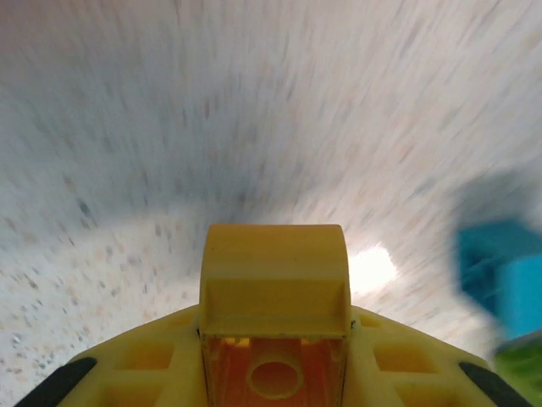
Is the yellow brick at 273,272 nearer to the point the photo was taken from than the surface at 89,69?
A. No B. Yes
B. Yes
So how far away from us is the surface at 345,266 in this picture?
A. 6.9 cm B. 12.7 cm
A. 6.9 cm
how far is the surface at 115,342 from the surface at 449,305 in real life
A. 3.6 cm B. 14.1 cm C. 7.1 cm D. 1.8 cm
B. 14.1 cm
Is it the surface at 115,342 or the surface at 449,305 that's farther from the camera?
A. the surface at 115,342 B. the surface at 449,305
B. the surface at 449,305
